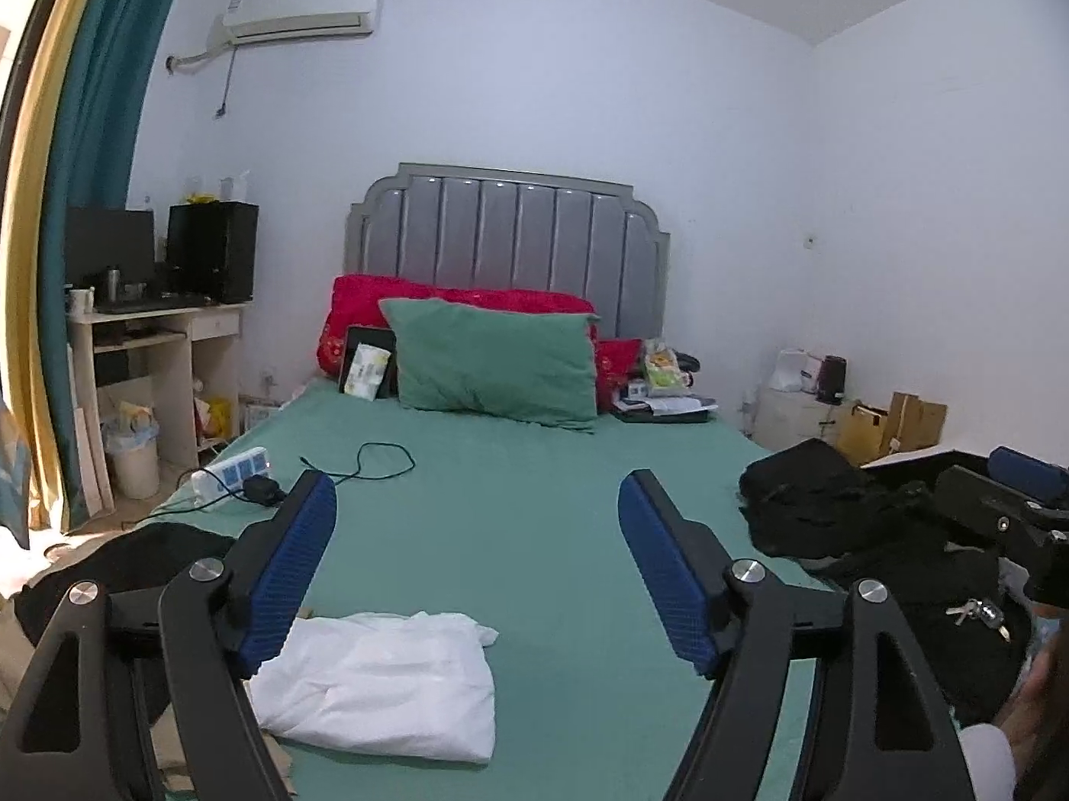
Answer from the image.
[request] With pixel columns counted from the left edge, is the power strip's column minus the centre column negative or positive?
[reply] negative
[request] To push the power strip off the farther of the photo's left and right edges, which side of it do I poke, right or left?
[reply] left
